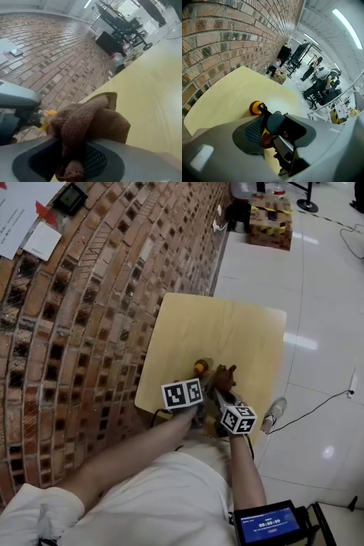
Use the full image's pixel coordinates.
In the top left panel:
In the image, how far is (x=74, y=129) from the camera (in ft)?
0.256

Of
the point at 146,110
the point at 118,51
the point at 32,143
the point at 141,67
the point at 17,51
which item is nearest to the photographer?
the point at 32,143

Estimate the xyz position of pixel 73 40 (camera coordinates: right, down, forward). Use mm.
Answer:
(-276, -896, 1312)

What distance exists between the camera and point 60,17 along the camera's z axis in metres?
1.759

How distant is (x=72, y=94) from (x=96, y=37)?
7.401ft

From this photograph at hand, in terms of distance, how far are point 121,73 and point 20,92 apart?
1.354ft

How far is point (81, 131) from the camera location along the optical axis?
0.079 meters

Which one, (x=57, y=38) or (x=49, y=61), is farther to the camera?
(x=57, y=38)

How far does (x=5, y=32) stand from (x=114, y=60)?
1.951m

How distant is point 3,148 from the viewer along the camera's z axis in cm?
3.2

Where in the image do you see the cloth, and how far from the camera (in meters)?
(86, 121), 0.083 meters

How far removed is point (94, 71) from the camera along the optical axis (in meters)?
1.155

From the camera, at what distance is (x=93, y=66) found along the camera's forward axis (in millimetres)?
1240

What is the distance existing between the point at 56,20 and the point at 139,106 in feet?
7.236

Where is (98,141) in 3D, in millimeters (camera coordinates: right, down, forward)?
(10, 52, 80)

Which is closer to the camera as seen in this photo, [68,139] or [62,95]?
[68,139]

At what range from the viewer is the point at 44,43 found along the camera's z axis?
2.494 feet

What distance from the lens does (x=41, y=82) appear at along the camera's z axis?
52.7 centimetres

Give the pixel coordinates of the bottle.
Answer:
[50, 115]
